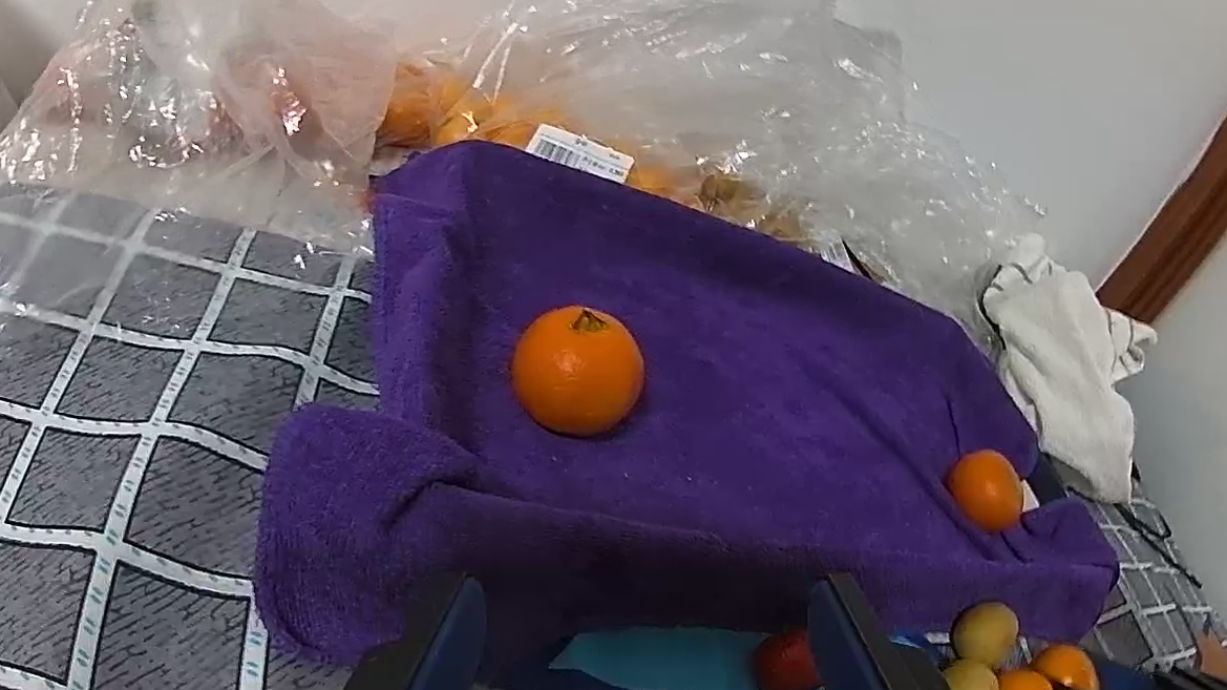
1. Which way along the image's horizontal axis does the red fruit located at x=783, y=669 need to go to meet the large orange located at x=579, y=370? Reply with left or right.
Left.
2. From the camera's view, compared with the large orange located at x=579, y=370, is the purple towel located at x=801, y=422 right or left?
Right.
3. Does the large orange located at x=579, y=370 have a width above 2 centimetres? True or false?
True.
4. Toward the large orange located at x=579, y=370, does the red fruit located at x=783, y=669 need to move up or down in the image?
Up.
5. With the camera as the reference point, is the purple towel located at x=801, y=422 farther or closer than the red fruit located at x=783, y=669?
Farther.
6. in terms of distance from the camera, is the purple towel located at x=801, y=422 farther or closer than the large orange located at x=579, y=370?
Farther.
